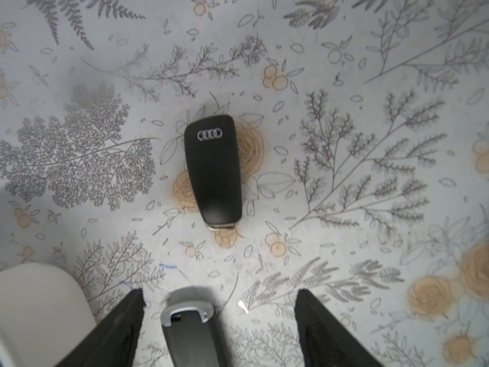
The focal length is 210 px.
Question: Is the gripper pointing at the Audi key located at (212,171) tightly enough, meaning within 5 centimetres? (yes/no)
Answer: yes

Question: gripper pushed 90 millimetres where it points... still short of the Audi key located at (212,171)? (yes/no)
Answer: no

